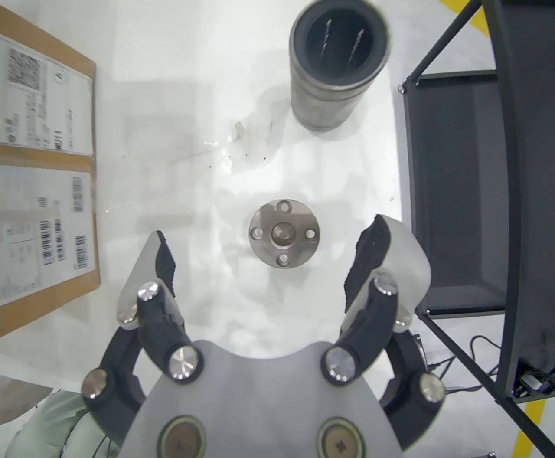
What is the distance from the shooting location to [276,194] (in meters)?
0.181

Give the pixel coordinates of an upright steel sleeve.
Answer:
(335, 64)

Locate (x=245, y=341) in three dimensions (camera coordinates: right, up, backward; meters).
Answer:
(-0.023, -0.118, -0.204)

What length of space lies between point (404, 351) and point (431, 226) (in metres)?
0.769

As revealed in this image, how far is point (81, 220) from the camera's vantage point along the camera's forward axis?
0.196 meters

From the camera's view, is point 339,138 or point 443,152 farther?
point 443,152

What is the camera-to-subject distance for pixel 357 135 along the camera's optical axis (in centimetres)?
16.3

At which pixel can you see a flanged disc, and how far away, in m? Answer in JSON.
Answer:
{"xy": [283, 233], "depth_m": 0.159}

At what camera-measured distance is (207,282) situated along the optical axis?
203mm

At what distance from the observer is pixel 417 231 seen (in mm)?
674

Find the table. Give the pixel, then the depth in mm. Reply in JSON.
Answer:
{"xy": [194, 64], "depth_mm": 176}

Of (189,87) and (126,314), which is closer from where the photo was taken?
(126,314)

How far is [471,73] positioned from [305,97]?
34.03 inches

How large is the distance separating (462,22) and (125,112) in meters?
0.664

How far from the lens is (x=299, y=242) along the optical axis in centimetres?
15.8

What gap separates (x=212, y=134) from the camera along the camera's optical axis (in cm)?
18.2

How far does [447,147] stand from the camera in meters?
0.623

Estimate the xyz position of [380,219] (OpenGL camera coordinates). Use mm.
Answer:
(53, 1, -97)

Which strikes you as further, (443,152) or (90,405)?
(443,152)

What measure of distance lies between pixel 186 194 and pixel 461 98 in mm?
882
